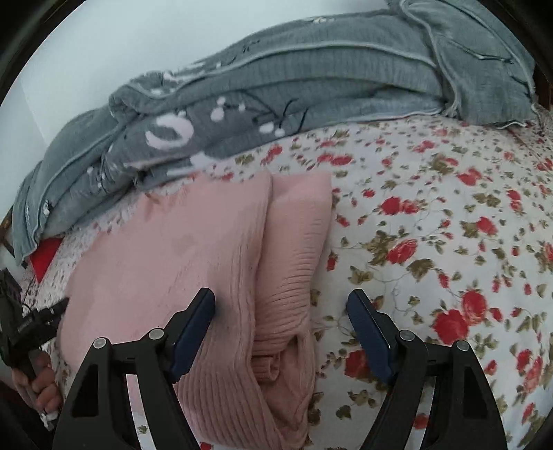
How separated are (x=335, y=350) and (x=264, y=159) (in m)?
0.24

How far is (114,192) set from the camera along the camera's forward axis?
1.313 feet

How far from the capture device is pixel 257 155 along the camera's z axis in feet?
0.93

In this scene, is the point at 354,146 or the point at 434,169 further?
the point at 354,146

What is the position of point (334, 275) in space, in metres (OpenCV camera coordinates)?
(0.034, 0.025, 0.132)

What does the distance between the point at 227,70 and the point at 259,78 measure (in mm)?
59

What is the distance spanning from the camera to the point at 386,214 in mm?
150

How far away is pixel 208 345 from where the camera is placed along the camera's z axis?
99 mm

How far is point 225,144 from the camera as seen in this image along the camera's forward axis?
304 millimetres

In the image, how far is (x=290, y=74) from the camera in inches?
9.02

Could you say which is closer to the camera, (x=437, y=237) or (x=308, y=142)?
(x=437, y=237)

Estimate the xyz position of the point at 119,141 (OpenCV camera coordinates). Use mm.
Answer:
(-319, -185, 300)

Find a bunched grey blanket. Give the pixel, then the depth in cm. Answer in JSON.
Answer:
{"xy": [294, 87], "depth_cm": 24.5}

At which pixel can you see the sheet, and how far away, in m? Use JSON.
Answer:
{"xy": [449, 242], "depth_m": 0.113}

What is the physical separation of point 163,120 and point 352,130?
0.989ft

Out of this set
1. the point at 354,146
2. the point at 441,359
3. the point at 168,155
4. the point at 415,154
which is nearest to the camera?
the point at 441,359

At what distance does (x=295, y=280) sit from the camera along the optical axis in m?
0.12

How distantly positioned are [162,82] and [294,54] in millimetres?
358

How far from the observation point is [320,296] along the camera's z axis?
125mm
